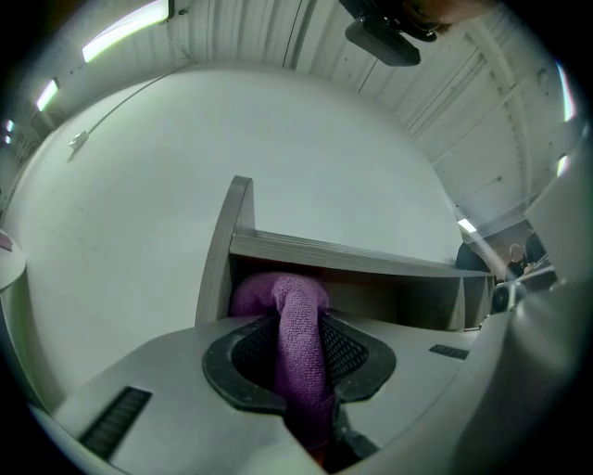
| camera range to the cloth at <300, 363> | 3 inches. |
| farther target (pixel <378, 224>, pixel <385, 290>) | Pixel <378, 224>. |
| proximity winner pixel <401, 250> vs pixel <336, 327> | Pixel <336, 327>. |
